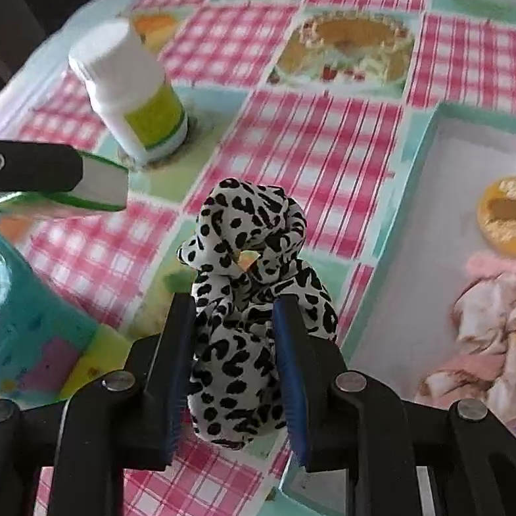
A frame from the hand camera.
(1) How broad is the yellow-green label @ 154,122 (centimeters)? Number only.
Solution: 4.2
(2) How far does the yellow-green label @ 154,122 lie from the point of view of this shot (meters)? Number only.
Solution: 0.283
